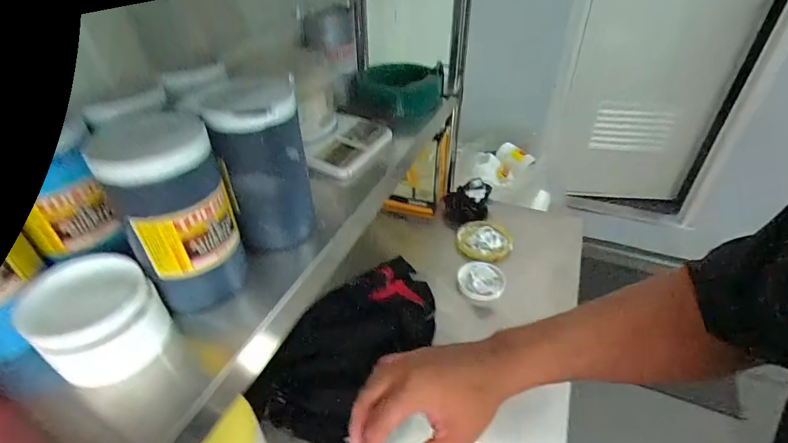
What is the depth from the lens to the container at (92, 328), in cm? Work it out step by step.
Edge pixels: (42, 358), (148, 277)
Real size across the line of sight: about 12.2 cm
Size in pixels = sqrt((148 - 42)^2 + (358 - 277)^2) = 133 px
Focal length: about 420 px
Distance from the camera = focal length * real size / size in pixels = 420 * 12.2 / 133 = 38.5 cm
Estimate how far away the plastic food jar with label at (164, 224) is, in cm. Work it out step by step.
Edge pixels: (125, 114), (220, 302)
Real size across the line of sight: about 20.0 cm
Size in pixels = sqrt((220 - 125)^2 + (302 - 114)^2) = 211 px
Distance from the camera = focal length * real size / size in pixels = 420 * 20.0 / 211 = 39.8 cm
